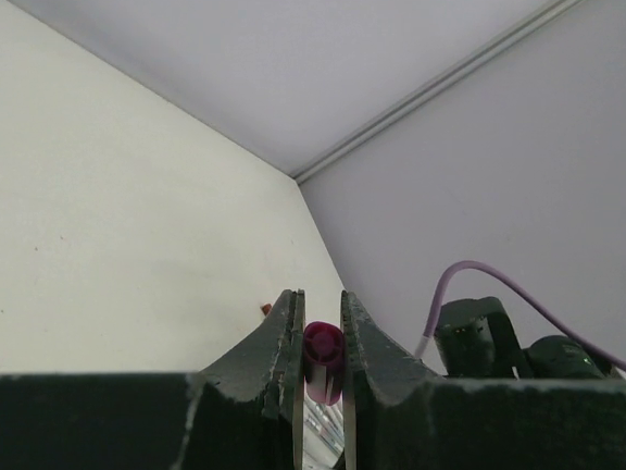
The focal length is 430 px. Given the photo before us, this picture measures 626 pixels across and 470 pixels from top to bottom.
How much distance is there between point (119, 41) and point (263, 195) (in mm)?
321

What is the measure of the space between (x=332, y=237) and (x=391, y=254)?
14.5 centimetres

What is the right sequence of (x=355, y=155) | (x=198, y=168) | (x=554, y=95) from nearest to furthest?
(x=198, y=168), (x=554, y=95), (x=355, y=155)

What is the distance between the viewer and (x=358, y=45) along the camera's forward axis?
0.748 metres

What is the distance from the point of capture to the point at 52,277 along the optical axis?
326mm

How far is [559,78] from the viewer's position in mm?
814

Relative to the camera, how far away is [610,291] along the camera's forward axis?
702 millimetres

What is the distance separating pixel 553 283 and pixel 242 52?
0.659 meters

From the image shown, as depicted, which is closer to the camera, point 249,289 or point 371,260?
point 249,289

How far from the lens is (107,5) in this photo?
1.736ft

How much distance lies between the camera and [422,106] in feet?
3.070

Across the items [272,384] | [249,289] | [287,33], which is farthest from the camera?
[287,33]

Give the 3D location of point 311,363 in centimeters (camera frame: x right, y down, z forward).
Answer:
(0.0, 3.4, 11.1)

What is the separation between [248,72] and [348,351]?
2.247 ft

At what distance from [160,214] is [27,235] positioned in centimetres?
16.6

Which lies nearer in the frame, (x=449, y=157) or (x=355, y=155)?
(x=449, y=157)

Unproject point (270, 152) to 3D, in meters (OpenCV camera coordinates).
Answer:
(-0.091, -0.174, 0.914)

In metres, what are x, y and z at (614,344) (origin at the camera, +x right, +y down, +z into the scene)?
(0.506, 0.183, 0.687)

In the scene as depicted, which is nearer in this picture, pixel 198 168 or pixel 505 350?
pixel 505 350

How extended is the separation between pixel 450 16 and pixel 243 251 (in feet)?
1.883

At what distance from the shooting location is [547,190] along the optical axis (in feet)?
2.570

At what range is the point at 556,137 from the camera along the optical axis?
794 millimetres

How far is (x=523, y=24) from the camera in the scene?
2.821 feet
